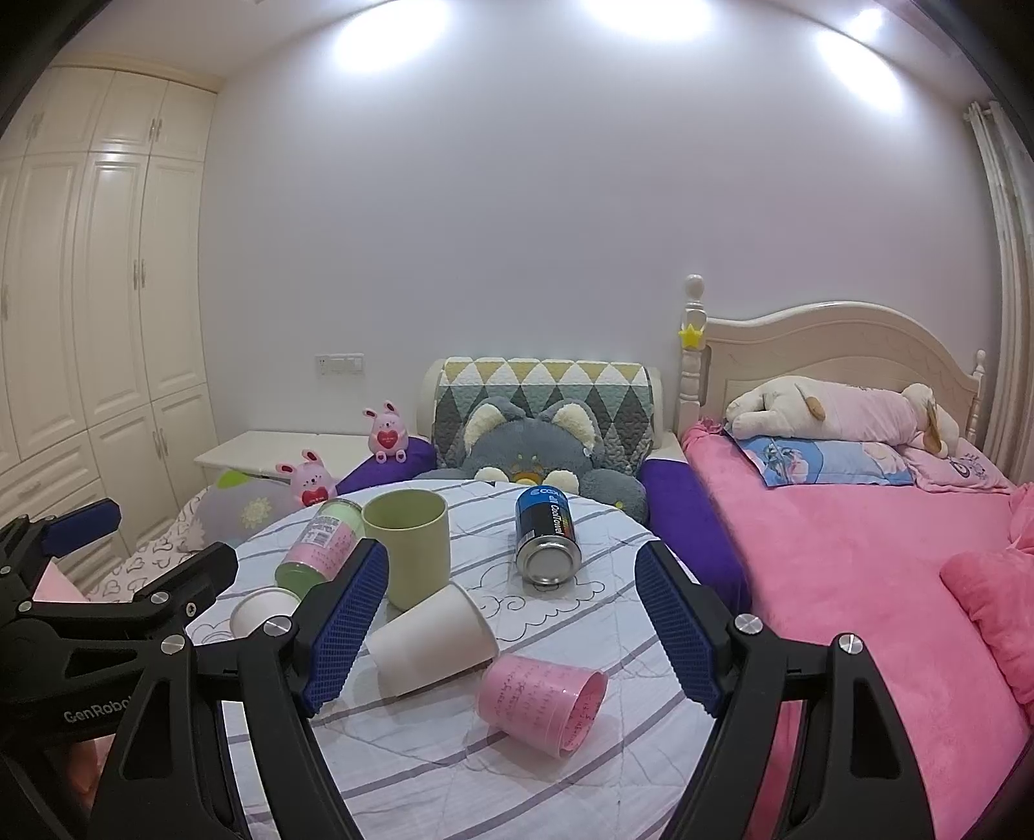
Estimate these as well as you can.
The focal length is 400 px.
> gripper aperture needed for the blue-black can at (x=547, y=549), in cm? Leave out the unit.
5.8
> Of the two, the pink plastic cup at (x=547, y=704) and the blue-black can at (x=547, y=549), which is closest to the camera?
pink plastic cup
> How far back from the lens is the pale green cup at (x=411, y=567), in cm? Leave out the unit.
32.4
